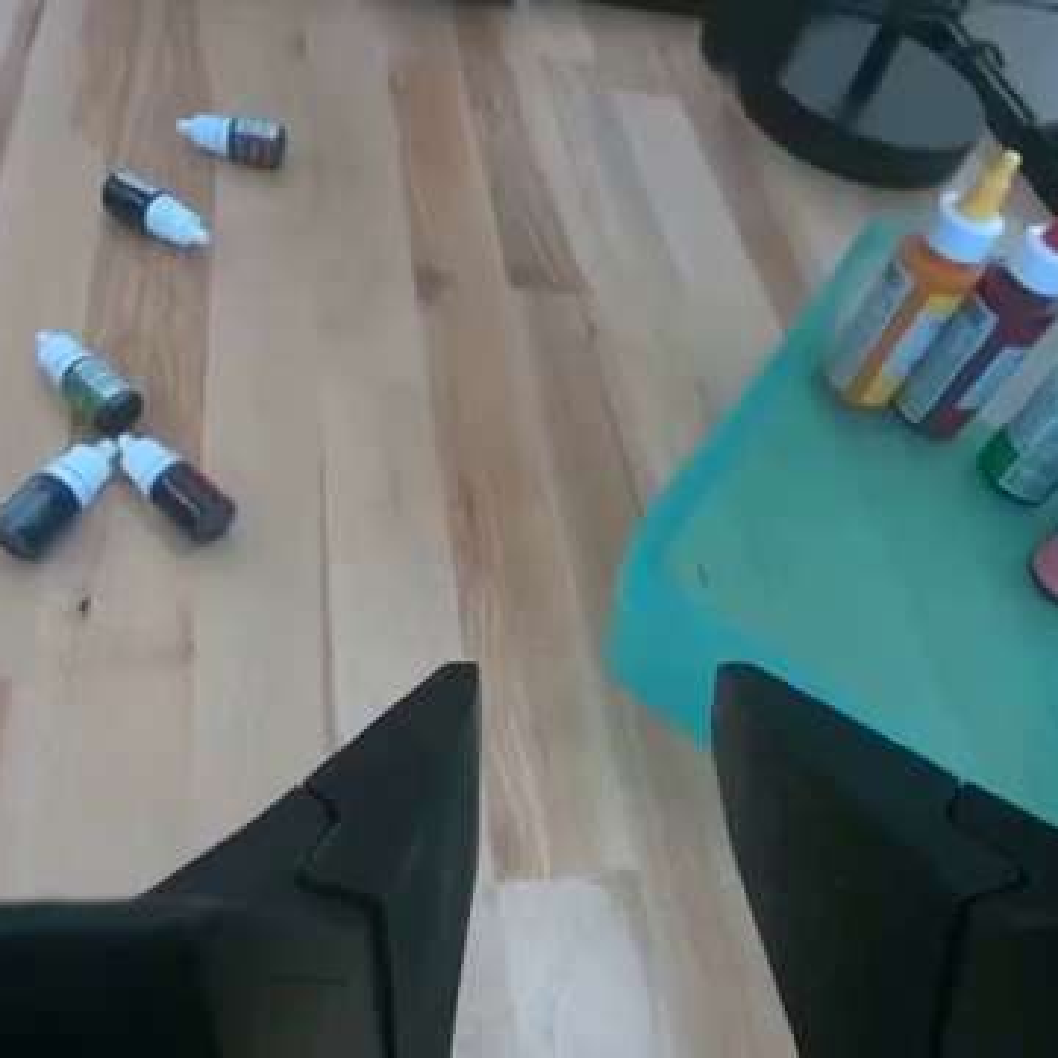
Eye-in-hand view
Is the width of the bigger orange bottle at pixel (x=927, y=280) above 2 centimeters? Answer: yes
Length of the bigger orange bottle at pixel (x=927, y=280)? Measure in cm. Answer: Looks like 11.5 centimeters.
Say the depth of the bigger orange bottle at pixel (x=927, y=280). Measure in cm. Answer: 37.8 centimeters, roughly.
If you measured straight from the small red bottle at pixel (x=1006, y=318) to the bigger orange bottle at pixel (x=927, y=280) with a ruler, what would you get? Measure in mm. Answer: My estimate is 35 millimeters.
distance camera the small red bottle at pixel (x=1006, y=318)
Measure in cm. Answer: Roughly 37.8 centimeters from the viewpoint.
